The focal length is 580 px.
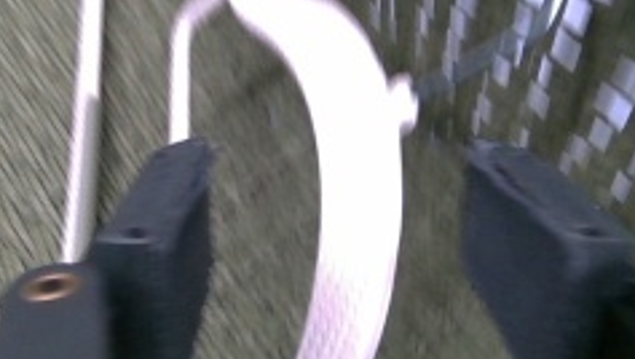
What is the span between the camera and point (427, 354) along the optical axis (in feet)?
0.60

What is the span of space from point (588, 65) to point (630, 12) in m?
0.02

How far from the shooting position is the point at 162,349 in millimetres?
76

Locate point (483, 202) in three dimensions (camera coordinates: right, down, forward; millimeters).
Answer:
(26, 3, 93)

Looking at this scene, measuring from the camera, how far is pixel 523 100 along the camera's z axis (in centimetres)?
14.9

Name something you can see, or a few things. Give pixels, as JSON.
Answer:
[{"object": "pale cream plastic clothes hanger", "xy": [355, 218]}]

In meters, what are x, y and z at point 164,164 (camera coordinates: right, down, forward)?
(-0.025, -0.002, 0.095)

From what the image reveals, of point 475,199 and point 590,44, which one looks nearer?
point 475,199

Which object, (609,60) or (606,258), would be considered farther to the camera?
(609,60)

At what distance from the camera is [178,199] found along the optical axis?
3.31 inches

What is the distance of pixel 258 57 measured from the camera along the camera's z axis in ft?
0.75

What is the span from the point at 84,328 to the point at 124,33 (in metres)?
0.21

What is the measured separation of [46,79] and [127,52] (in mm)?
36

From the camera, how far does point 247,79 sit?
226mm

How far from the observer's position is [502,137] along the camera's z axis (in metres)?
0.17

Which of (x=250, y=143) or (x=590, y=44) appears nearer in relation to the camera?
(x=590, y=44)

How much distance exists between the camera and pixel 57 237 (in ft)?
0.68

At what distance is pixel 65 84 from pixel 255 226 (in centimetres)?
10.6
